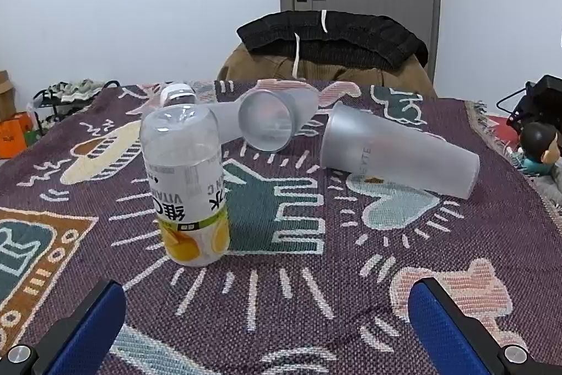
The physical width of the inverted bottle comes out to 58 millimetres.
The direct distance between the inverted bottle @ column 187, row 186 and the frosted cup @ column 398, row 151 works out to 243 millimetres.
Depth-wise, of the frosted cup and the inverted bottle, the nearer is the inverted bottle.
